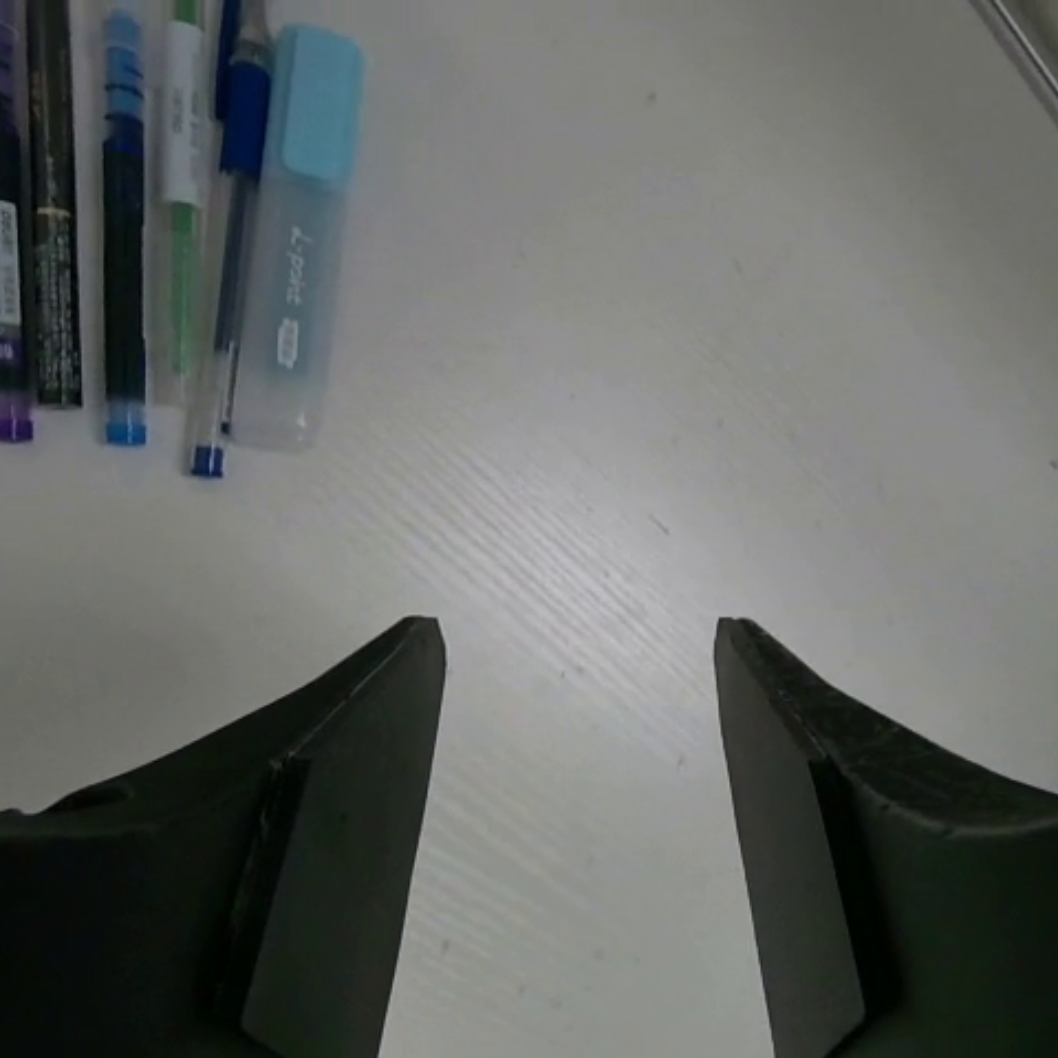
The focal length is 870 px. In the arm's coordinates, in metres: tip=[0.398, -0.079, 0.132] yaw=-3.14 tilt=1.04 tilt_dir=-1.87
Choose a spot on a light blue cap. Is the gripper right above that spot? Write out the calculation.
Light blue cap: pixel (314, 106)
Spot straight below the gripper: (407, 625)
Offset right in the picture ≈ -0.032 m
Offset up in the picture ≈ 0.145 m
Picture right, in the arm's axes = (cos(yaw), sin(yaw)) = (cos(-3.14), sin(-3.14)) = (-1.000, -0.002)
Picture up, in the arm's axes = (-sin(yaw), cos(yaw)) = (0.002, -1.000)
Move = offset right · picture right + offset up · picture up = -0.032 · (-1.000, -0.002) + 0.145 · (0.002, -1.000) = (0.032, -0.145) m
New position = tip + move = (0.398, -0.079) + (0.032, -0.145) = (0.430, -0.224) m
Length of the move = √(0.032² + (-0.145)²) = 0.148 m
Lined up (within 0.02 m)? 0.148 ≥ 0.02, so no
